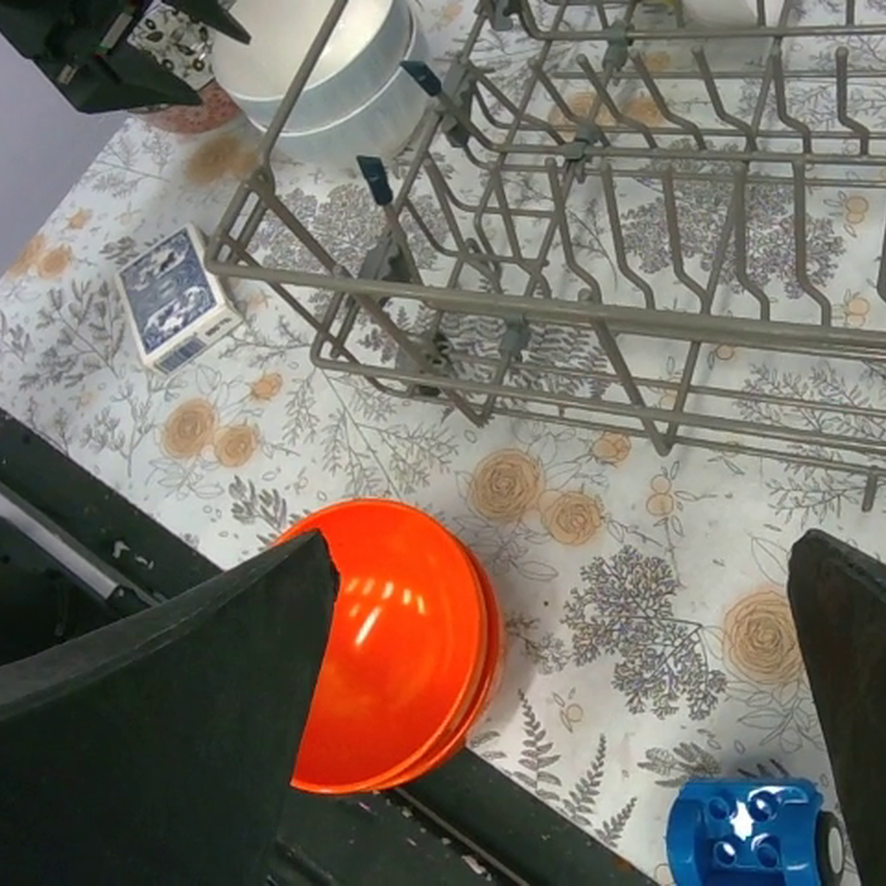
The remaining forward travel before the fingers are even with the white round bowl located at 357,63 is 13.9 inches.
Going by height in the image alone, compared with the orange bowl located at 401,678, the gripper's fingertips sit higher.
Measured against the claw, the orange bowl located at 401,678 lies left.
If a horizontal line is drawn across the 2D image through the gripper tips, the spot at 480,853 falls below it.
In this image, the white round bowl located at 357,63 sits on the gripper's left.
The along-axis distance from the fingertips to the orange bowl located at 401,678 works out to 2.3 inches.
